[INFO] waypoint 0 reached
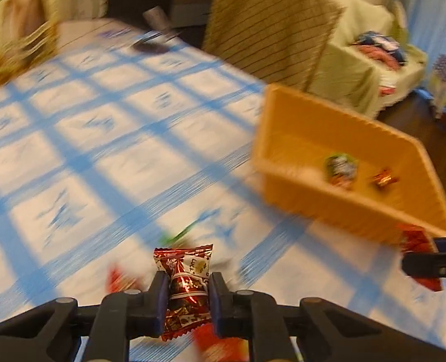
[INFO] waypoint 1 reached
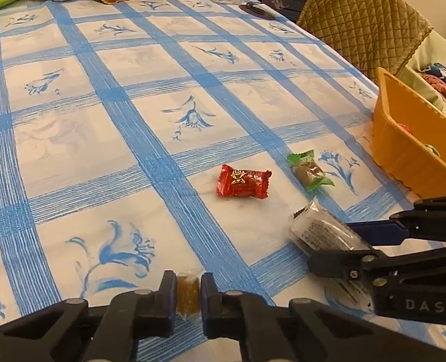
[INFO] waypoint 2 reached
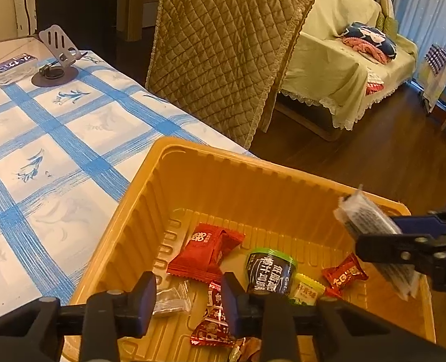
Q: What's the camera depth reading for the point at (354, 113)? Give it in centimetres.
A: around 166 cm
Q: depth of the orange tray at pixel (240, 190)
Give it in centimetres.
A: around 30 cm
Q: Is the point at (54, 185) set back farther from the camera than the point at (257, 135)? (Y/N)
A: N
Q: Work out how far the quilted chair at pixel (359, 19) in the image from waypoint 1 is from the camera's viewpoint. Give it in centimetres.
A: around 86 cm
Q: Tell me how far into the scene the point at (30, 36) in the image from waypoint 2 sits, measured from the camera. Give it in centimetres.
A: around 61 cm
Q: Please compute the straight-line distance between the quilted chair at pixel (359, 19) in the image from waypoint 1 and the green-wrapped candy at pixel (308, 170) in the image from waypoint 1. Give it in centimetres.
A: around 89 cm
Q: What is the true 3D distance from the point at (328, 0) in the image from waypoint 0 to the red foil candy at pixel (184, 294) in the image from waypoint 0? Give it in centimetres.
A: around 94 cm
